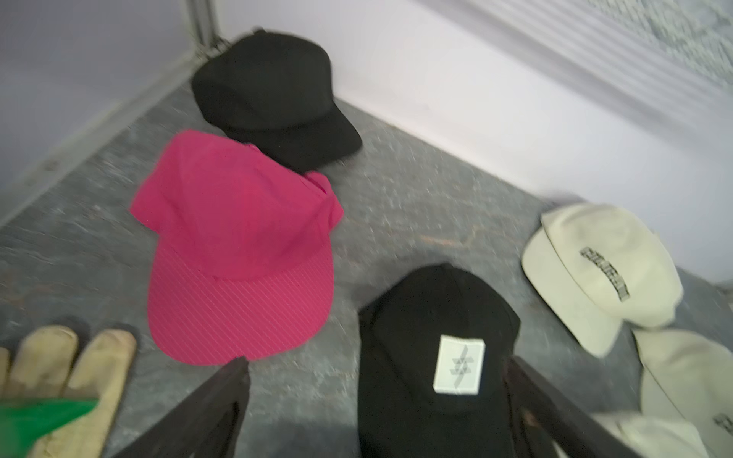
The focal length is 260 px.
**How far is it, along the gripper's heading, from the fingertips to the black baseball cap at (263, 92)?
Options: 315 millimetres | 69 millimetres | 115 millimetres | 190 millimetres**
315 millimetres

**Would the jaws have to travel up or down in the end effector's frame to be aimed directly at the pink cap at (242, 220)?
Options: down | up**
down

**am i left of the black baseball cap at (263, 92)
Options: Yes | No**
No

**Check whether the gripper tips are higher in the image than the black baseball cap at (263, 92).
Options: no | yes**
no

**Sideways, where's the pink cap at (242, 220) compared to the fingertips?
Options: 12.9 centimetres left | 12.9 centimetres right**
12.9 centimetres left

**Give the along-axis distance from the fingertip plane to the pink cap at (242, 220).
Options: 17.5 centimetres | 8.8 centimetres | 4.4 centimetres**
17.5 centimetres

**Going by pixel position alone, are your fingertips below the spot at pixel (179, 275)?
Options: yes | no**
yes

